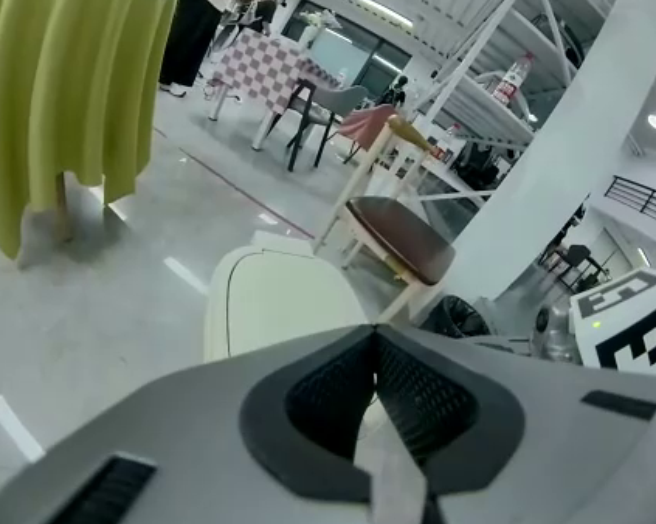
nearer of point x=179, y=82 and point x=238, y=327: point x=238, y=327
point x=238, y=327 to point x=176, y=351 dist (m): 0.45
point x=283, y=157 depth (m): 1.75
